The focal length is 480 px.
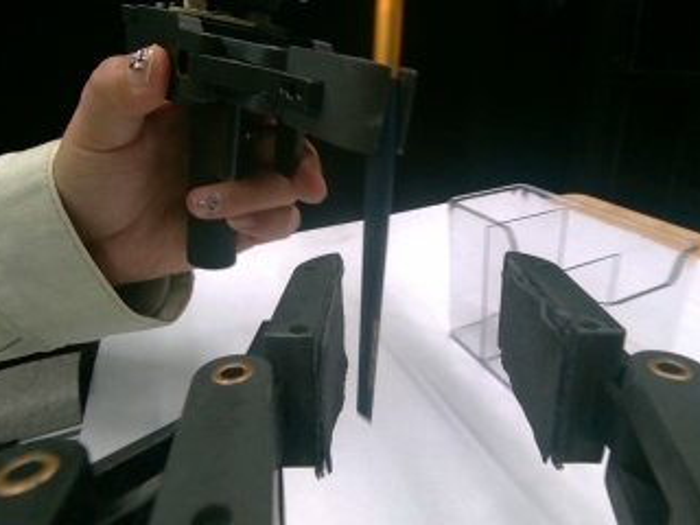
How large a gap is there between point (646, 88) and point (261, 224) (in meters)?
1.446

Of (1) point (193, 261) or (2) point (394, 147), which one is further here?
(1) point (193, 261)

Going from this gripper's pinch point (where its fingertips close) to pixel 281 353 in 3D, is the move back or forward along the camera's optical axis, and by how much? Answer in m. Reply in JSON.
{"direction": "back", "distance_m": 0.043}

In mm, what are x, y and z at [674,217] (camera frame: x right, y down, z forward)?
(983, -136, 1368)

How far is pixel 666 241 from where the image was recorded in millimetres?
225

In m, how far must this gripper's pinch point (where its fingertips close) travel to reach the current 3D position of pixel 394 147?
0.047

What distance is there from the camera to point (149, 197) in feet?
0.777

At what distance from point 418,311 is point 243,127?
0.210 meters

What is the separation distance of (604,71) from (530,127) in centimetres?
26.5

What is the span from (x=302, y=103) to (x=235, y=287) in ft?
1.029

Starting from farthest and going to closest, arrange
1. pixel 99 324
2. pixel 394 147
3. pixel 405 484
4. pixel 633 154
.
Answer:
pixel 633 154, pixel 99 324, pixel 405 484, pixel 394 147

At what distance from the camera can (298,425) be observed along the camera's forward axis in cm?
7.0

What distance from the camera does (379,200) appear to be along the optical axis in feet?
0.471

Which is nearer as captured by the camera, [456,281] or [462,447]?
[462,447]

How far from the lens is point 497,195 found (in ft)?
1.016

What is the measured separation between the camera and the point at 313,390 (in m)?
0.069

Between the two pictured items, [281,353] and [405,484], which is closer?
[281,353]

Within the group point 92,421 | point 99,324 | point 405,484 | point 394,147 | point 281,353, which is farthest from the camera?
point 92,421

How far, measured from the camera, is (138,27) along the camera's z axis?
181mm

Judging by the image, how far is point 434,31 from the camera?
1.058 meters

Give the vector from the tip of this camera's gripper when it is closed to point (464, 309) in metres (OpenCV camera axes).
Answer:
(0.059, 0.024, 0.197)

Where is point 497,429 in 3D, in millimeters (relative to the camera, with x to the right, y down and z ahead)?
(80, 91, 253)

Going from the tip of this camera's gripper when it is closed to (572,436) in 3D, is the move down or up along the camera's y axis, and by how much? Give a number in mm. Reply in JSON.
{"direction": "down", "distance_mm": 21}

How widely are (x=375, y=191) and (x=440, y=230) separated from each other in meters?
0.388

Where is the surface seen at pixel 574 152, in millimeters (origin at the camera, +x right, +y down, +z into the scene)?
(689, -339, 1413)

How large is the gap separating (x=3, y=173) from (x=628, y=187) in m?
1.562

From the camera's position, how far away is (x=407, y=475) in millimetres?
232
